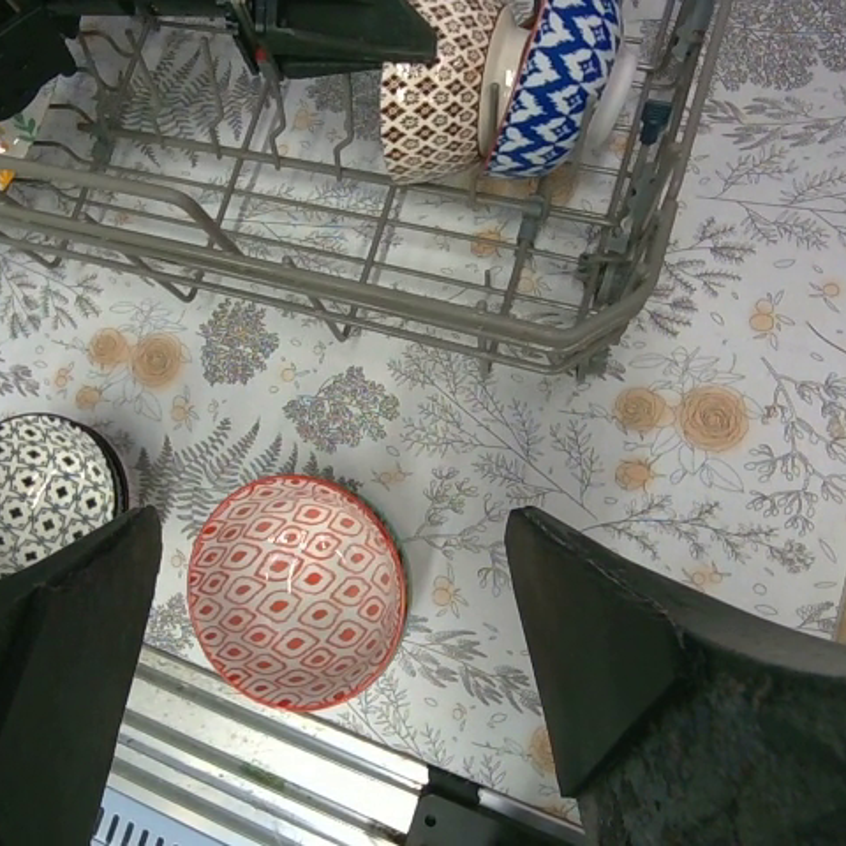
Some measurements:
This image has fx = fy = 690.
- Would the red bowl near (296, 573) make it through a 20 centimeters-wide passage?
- Yes.
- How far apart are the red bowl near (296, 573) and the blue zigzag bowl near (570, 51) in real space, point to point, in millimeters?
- That's roughly 292 millimeters.
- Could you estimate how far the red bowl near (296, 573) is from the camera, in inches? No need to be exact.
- It's 15 inches away.
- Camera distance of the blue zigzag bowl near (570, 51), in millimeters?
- Around 310 millimeters.
